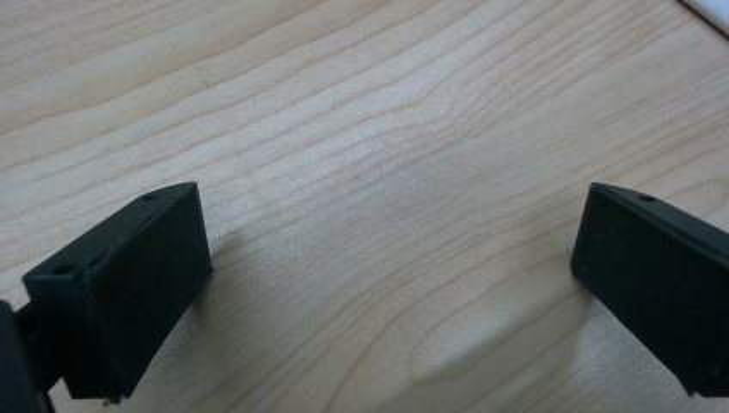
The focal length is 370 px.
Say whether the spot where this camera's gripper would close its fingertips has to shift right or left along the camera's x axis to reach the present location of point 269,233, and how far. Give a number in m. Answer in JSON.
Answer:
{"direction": "left", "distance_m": 0.036}

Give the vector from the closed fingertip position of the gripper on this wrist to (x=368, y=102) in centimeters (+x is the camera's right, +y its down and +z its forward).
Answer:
(-0.9, -3.5, 0.6)

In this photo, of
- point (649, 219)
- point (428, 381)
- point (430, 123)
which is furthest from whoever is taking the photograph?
point (430, 123)

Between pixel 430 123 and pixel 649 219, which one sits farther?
pixel 430 123

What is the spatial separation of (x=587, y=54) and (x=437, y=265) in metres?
0.092

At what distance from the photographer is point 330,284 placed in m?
0.097

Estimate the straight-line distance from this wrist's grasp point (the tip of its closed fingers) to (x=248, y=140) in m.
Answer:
0.050

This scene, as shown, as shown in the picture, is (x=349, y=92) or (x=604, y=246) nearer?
(x=604, y=246)

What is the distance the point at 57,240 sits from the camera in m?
0.099

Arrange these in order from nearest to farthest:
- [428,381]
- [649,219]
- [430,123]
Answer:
[649,219]
[428,381]
[430,123]

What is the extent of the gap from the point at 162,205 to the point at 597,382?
106 millimetres

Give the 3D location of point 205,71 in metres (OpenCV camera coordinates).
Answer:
(-0.052, -0.044, 0.121)

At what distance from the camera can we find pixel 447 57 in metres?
0.125

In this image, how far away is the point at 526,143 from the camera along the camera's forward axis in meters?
0.114

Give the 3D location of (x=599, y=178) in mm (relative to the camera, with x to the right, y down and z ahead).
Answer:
(69, -9, 110)

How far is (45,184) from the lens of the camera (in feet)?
0.344

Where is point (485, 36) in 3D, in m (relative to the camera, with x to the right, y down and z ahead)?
(0.042, -0.059, 0.128)

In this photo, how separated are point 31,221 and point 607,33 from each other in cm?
19.0

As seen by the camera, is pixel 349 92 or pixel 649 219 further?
pixel 349 92

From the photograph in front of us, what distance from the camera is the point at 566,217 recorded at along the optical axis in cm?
10.5

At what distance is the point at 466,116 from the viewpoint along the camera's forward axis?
0.383ft

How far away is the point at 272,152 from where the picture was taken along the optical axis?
0.363ft

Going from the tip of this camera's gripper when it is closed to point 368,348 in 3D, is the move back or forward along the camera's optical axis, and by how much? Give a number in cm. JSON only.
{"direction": "back", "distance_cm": 2.0}

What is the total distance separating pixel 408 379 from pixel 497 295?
3.1cm

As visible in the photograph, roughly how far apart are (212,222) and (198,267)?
0.077 feet

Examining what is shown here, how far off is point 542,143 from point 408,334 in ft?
0.230

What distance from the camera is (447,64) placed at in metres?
0.124
